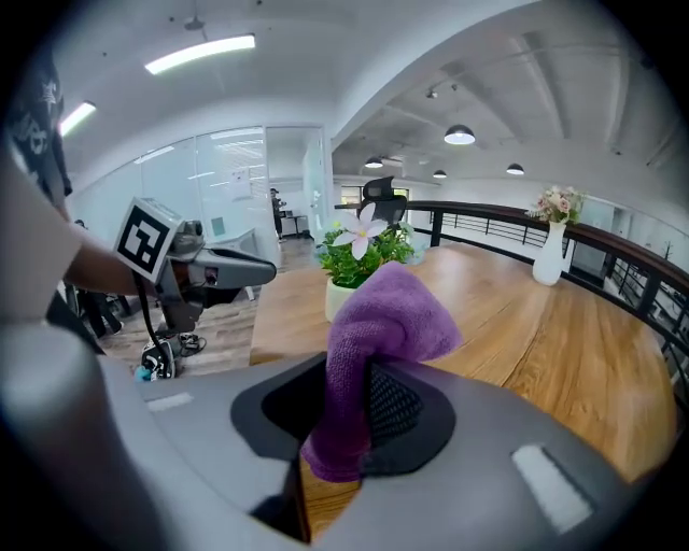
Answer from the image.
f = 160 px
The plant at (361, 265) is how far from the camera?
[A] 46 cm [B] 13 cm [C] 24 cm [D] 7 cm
C
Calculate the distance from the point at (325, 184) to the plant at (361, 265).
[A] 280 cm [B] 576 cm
A
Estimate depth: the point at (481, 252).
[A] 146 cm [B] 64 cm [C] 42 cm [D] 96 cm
B
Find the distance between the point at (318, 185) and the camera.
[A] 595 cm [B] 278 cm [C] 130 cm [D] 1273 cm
B
